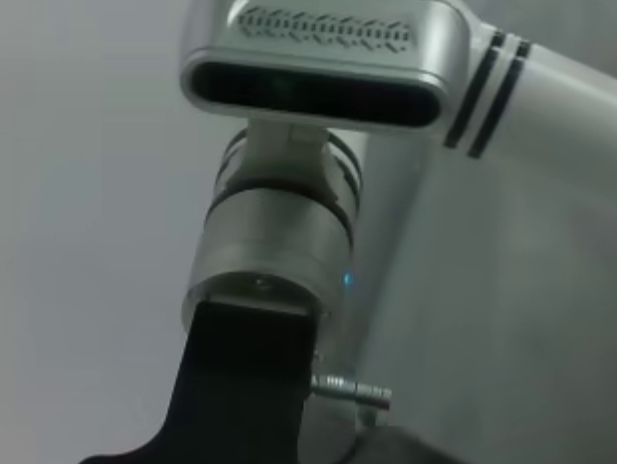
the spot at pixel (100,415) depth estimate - 924 mm.
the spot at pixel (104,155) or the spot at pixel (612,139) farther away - The spot at pixel (104,155).
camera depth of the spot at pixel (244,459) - 445 mm.
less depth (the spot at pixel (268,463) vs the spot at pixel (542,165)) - The spot at pixel (268,463).
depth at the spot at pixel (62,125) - 892 mm.
